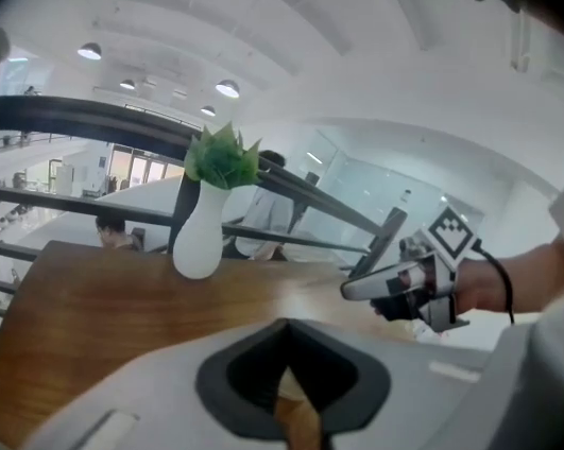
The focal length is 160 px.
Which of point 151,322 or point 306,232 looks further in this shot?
point 306,232

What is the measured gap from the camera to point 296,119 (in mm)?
2810

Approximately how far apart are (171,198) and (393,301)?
206.1 centimetres

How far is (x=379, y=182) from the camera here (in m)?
3.349

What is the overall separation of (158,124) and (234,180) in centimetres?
23.7

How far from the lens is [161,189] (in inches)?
60.71

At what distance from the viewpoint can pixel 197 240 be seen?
289 millimetres

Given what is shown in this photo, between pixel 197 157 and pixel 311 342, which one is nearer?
pixel 311 342

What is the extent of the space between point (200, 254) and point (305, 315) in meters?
0.290

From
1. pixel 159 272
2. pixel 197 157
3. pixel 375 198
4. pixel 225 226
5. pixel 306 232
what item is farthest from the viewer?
pixel 306 232

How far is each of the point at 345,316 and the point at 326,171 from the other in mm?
4134

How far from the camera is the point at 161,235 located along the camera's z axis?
1710mm

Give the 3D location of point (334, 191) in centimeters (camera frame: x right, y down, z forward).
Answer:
(140.6, -92.1, 423.3)

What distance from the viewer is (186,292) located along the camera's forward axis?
276 millimetres

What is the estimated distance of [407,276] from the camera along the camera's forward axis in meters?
0.170

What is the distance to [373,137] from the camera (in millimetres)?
3444

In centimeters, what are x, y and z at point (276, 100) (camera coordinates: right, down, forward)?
(-13.2, -314.6, 353.0)

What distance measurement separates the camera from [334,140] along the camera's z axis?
3586 millimetres

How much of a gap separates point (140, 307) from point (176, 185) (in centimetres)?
181.2

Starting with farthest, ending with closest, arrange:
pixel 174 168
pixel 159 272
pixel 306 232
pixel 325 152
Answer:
1. pixel 174 168
2. pixel 306 232
3. pixel 325 152
4. pixel 159 272

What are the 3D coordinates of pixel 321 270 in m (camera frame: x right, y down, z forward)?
(0.170, 0.193, 0.660)

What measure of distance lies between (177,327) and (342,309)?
17.92 inches

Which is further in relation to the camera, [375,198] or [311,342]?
[375,198]
